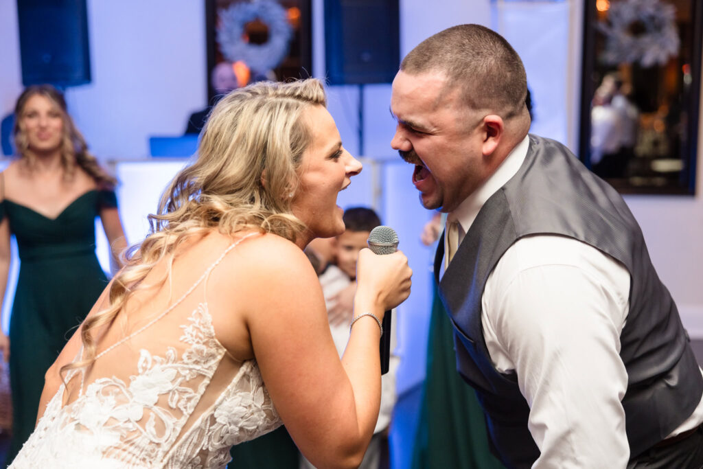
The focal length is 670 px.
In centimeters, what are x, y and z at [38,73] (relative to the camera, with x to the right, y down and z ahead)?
(-234, -120, 504)

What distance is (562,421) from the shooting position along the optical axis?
1.19 meters

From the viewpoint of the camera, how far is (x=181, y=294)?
1269 mm

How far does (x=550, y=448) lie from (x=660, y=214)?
506 centimetres

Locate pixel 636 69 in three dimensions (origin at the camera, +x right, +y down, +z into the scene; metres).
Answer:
(2.46, -1.43, 5.81)

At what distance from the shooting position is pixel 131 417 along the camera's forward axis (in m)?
1.26

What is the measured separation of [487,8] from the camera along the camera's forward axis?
5.52 metres

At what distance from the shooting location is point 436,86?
1.41 metres

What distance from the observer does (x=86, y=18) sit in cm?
505

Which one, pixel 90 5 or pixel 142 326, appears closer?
pixel 142 326

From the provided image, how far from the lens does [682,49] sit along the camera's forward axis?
5.70 metres

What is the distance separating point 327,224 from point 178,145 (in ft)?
9.40

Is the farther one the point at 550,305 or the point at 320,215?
the point at 320,215

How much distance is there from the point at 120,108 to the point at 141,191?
2431 millimetres

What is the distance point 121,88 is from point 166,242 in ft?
16.7

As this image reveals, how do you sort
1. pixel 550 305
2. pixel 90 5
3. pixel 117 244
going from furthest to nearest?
pixel 90 5 → pixel 117 244 → pixel 550 305

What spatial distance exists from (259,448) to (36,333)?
1.57 meters

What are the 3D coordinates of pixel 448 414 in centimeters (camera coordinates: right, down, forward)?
(41, 76, 284)

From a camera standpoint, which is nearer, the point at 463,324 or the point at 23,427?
the point at 463,324

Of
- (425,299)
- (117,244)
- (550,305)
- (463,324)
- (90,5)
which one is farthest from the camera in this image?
(90,5)

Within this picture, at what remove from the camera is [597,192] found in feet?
4.66

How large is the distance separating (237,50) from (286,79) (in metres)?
4.44

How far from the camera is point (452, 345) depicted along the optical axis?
288 cm
